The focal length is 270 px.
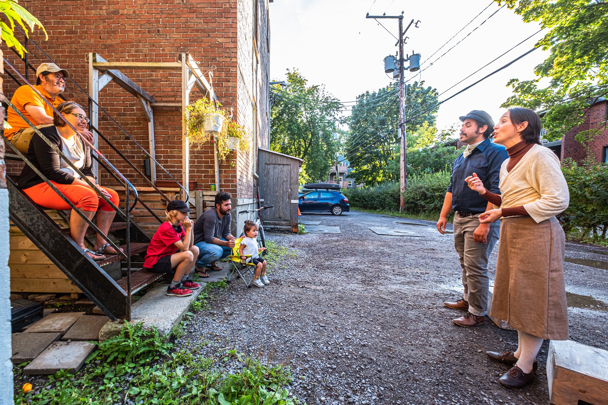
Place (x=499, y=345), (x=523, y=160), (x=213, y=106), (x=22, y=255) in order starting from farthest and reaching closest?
(x=213, y=106) > (x=22, y=255) > (x=499, y=345) > (x=523, y=160)

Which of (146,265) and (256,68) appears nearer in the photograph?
(146,265)

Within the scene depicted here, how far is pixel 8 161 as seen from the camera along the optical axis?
4.53 m

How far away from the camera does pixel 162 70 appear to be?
15.4ft

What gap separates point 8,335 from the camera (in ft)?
3.96

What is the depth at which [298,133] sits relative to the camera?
25516mm

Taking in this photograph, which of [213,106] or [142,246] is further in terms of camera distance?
[213,106]

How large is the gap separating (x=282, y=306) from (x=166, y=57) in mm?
4823

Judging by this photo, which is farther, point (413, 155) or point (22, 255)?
point (413, 155)

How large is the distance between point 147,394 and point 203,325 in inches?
36.5

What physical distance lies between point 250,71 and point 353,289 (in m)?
5.90

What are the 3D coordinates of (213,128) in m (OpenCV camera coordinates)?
(-1.28, -1.04, 3.88)

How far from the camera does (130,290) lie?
2312 mm

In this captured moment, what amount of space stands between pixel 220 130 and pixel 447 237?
7.59 meters

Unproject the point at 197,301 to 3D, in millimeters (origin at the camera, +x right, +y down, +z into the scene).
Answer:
(-1207, 1121, 3121)

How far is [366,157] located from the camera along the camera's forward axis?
2903 centimetres

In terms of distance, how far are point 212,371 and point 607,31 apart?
11418 millimetres

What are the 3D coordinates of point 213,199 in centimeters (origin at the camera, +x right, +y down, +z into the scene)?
(-152, -4, 457)

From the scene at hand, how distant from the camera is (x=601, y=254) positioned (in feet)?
20.2

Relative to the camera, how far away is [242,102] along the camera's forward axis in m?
5.63

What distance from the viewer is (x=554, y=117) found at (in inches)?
358

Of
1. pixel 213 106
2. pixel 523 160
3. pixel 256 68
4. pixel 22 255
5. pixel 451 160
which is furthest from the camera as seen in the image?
pixel 451 160

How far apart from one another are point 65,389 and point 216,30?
213 inches
